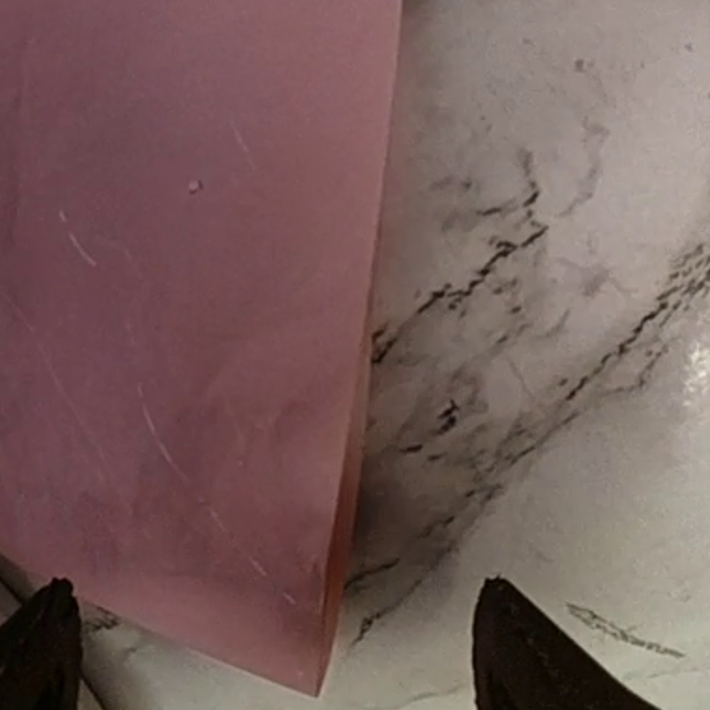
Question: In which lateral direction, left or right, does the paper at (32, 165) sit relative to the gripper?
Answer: left

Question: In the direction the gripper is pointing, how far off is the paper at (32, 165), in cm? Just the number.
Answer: 5.3

